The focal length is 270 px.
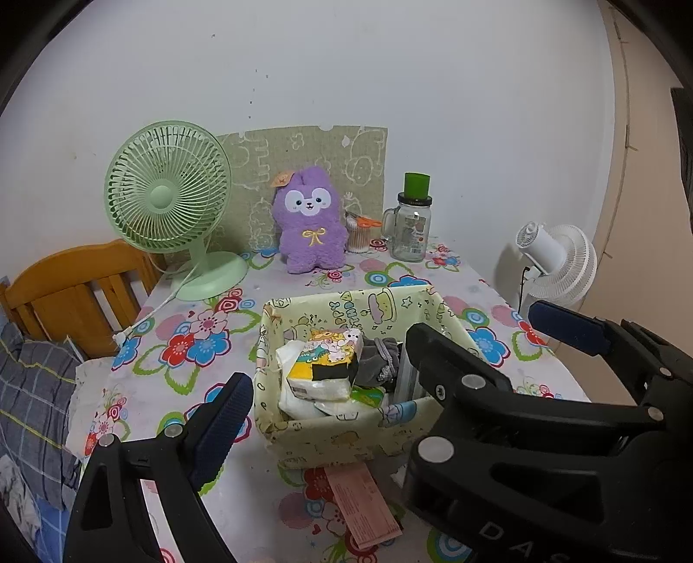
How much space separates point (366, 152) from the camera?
534 mm

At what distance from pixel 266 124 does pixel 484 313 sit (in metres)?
0.567

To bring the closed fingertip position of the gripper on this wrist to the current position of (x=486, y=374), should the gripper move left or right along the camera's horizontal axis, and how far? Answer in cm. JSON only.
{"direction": "right", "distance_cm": 4.1}

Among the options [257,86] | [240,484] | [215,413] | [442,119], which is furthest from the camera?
[442,119]

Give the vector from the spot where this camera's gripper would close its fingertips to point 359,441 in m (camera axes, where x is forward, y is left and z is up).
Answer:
(0.053, -0.008, -0.070)

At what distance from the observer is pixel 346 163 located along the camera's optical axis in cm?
54.1

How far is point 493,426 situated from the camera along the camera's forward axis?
0.057 m

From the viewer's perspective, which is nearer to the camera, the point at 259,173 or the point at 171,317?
the point at 171,317

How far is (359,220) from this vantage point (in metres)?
0.544

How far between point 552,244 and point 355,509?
0.782m

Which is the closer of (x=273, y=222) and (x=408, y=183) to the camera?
(x=408, y=183)

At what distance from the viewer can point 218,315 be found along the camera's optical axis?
41.0 centimetres

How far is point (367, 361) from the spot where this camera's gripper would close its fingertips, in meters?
0.125

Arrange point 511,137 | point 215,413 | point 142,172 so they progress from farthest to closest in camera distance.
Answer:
point 511,137 → point 142,172 → point 215,413

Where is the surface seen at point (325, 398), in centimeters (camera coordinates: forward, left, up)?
(20.3, 1.9, -7.6)

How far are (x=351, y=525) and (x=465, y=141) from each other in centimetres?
78.1

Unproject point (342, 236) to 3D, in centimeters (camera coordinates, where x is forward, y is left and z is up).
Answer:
(52.1, 1.4, 13.3)

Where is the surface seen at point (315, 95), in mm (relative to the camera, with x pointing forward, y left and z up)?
(432, 71, 437)

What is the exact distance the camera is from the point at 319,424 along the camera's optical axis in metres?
0.163

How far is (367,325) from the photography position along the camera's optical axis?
1.030 feet

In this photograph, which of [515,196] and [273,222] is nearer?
[273,222]

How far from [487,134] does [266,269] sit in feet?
2.194

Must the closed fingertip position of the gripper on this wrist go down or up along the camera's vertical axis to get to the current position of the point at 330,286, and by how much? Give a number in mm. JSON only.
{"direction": "up", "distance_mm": 64}

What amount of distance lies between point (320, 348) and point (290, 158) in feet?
1.506

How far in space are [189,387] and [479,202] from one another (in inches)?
31.52

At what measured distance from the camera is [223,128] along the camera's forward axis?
42.6 centimetres

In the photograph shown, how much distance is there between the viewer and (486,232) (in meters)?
0.731
